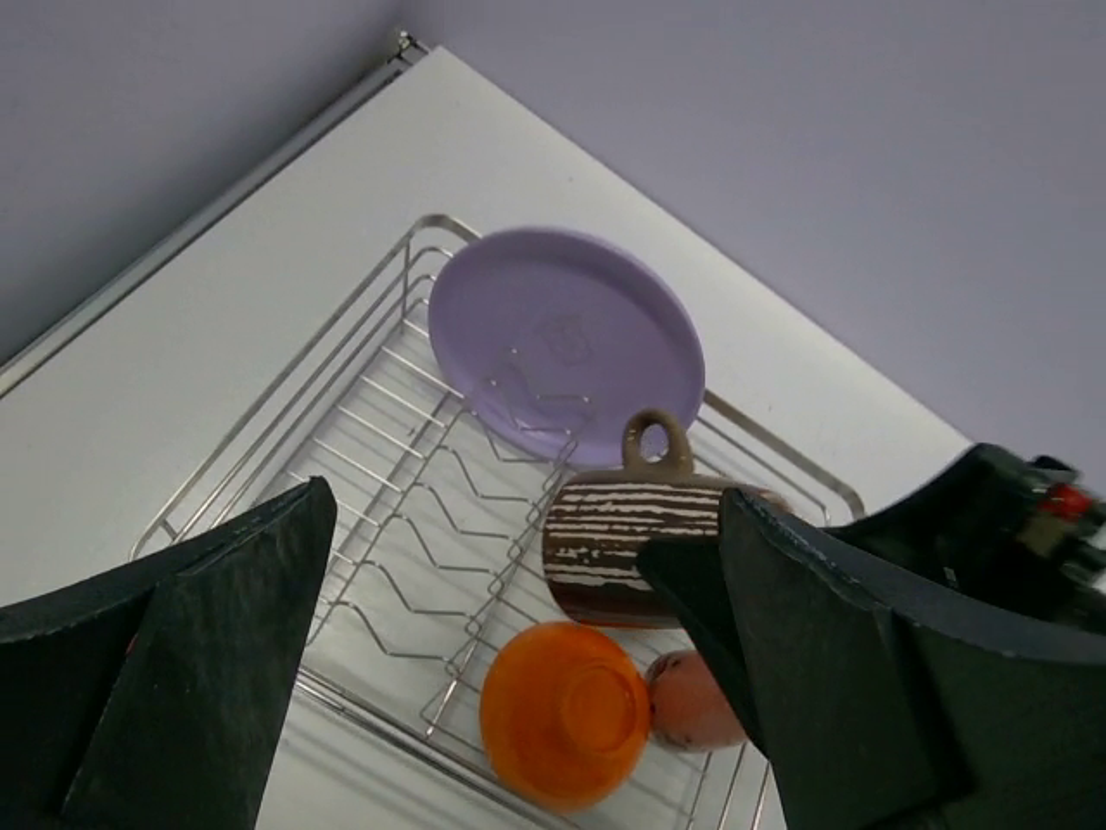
Along the image's vertical axis, the plate at x=562, y=338 is displaced from the smooth orange bowl at x=565, y=695 in this direction: up.
Looking at the image, the plate at x=562, y=338 is positioned relative to the rack at x=436, y=580 in this vertical direction: up.
